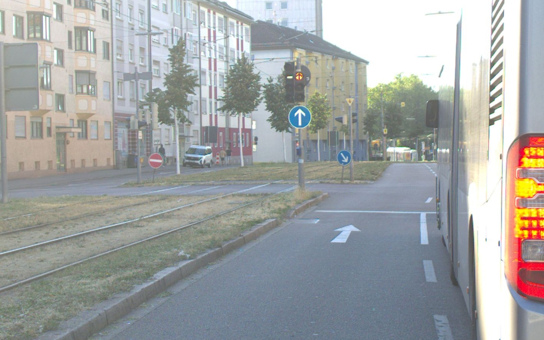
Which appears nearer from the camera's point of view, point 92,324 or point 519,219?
point 519,219

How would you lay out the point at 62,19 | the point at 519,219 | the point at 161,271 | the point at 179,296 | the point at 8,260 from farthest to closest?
the point at 62,19, the point at 8,260, the point at 161,271, the point at 179,296, the point at 519,219

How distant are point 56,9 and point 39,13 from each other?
1127 mm

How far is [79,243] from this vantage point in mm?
20523

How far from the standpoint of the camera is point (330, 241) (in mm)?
21486

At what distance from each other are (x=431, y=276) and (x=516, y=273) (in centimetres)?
1050

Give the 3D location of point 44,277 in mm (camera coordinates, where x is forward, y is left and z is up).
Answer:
(15273, 2633, -1238)

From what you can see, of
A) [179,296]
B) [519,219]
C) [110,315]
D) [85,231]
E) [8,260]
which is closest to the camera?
[519,219]

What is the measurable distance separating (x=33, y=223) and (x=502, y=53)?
2203 cm

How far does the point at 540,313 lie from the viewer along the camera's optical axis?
5.21 m

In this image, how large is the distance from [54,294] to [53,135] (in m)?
65.2

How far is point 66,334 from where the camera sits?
389 inches

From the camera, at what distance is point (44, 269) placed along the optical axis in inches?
647

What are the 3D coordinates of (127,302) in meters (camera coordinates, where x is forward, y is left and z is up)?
(11.81, 1.29, -1.18)

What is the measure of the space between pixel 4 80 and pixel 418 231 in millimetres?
15101

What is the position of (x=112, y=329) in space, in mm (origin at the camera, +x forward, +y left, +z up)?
(10774, 1307, -1291)

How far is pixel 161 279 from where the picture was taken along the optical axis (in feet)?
45.1

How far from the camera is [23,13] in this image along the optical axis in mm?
71471

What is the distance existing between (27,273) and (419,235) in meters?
9.41

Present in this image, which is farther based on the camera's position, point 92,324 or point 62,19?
point 62,19

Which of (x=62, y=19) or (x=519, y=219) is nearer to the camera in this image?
(x=519, y=219)

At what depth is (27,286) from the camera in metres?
14.2

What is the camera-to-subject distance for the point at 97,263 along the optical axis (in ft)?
54.4
